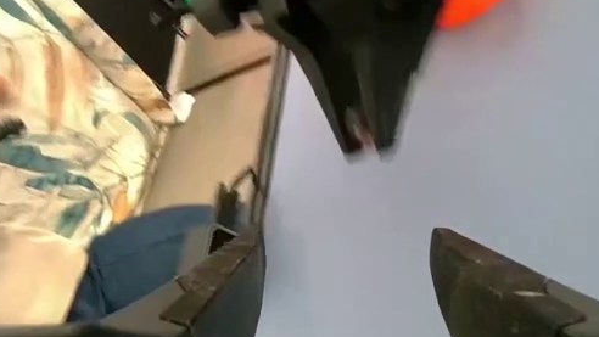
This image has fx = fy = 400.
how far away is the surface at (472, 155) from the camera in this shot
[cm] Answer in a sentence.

In camera coordinates, the surface at (472, 155) has a depth of 26 cm.

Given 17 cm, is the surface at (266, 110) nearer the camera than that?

no

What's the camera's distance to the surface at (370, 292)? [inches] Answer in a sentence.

The depth of the surface at (370, 292) is 10 in.

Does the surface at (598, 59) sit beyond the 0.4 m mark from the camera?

no

